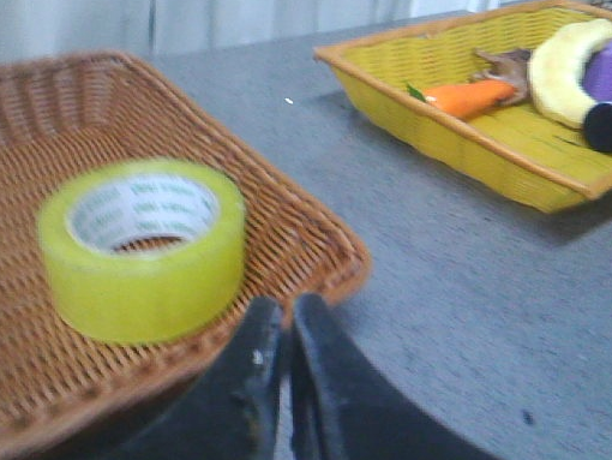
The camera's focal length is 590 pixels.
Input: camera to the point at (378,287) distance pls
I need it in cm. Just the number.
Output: 38.9
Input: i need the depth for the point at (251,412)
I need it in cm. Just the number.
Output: 7.0
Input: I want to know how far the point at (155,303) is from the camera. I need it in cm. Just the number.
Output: 29.0
